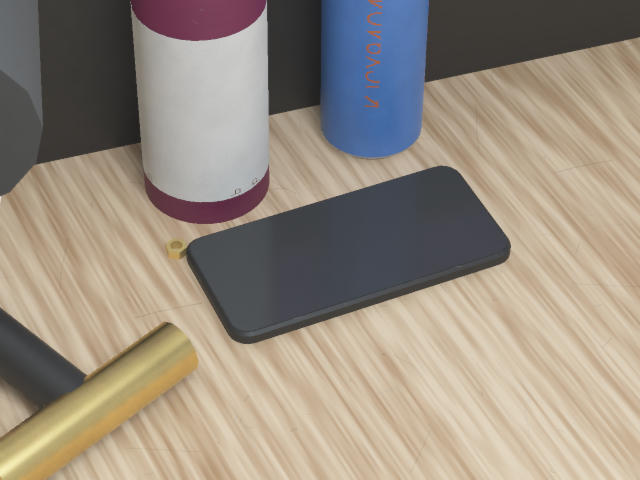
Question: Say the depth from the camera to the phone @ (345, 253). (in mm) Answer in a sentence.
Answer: The phone @ (345, 253) appears at a camera distance of 941 mm.

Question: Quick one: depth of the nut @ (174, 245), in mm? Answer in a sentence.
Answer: The range from the camera to the nut @ (174, 245) is 953 mm.

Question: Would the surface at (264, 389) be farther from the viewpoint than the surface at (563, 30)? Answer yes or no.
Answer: No

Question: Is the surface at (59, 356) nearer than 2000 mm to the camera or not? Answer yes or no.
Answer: Yes

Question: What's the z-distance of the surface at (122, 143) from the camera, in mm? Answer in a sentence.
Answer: Along the camera's viewing axis, the surface at (122, 143) is 1007 mm out.

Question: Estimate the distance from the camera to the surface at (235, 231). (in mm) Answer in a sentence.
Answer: From where the picture was taken, the surface at (235, 231) is about 952 mm away.

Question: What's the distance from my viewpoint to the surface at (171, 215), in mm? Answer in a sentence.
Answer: The surface at (171, 215) is at a depth of 969 mm.

